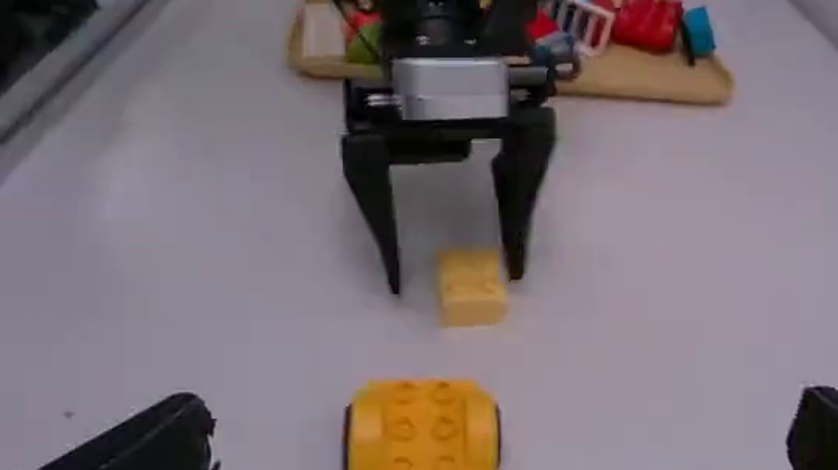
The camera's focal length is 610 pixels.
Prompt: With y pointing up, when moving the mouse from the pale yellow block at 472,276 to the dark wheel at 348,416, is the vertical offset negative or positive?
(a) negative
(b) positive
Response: a

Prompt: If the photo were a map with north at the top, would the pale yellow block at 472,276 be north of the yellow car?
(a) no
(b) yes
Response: b

